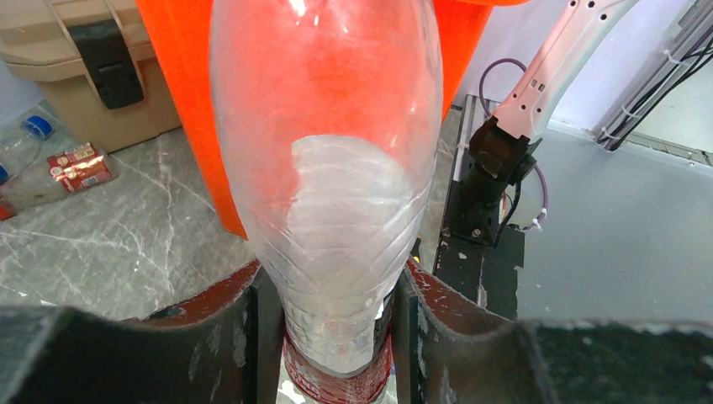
<question>Report the point-to-point distance between the spot at pixel column 187, row 229 and the spot at pixel column 679, row 167. Measure in centimetres.</question>
<answer>91.8 cm</answer>
<question>distance from camera to the spot at pixel column 447, row 26 in centimetres?</question>
<answer>21.5 cm</answer>
<question>depth from camera for the spot at pixel column 187, row 229
Measure in centimetres.</question>
<answer>49.6 cm</answer>
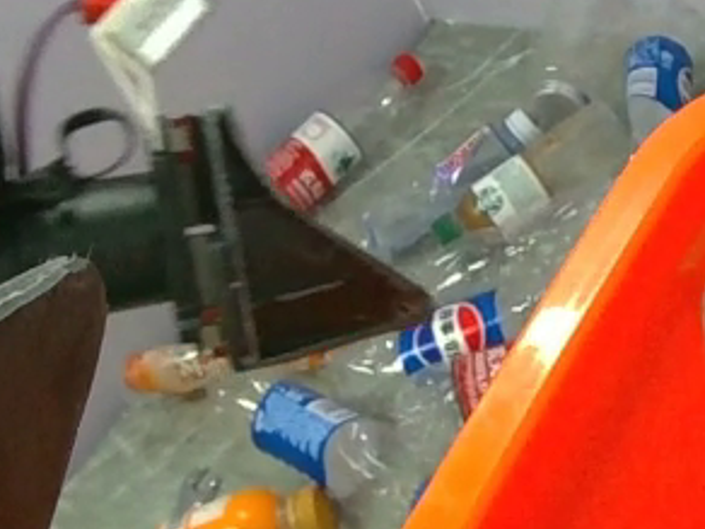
<question>Report the point-to-point distance between the spot at pixel column 351, row 71 and the spot at pixel column 677, row 440. Measure in centimetres.</question>
<answer>84.2 cm</answer>
<question>distance from camera to the spot at pixel column 331, row 518 in centimetres?</question>
<answer>74.8 cm</answer>
<question>depth from camera for the spot at pixel column 146, row 419
Measure in centimetres.</question>
<answer>93.6 cm</answer>
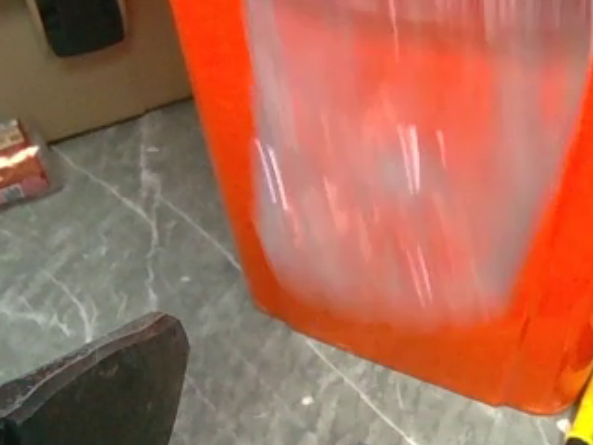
<question>Report the point-to-point distance between the spot at pixel column 547, row 263 and the spot at pixel column 30, row 117. Measure in centimetres.</question>
<answer>43.1 cm</answer>
<question>distance from camera to the spot at pixel column 255, row 233 in centimetres?</question>
<answer>48.6 cm</answer>
<question>depth from camera for the spot at pixel column 547, row 263
Measure in centimetres.</question>
<answer>37.0 cm</answer>
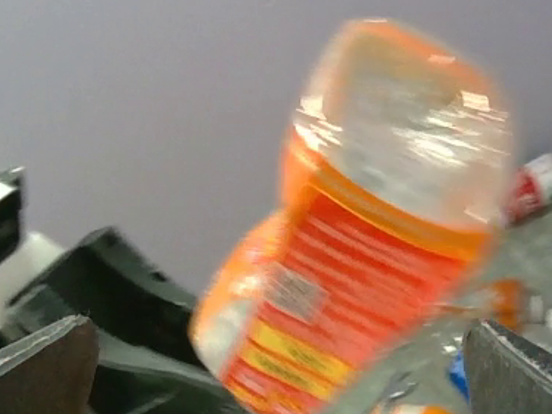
<question>Report the point-to-point distance between the spot at pixel column 259, row 39 and the spot at pixel column 97, row 209. Measure in centimetres.</question>
<answer>26.0 cm</answer>
<question>distance from camera to the spot at pixel column 259, row 39 in centimetres?</question>
<answer>70.6 cm</answer>
<question>depth from camera for the spot at pixel column 253, row 205
Measure in centimetres.</question>
<answer>78.4 cm</answer>
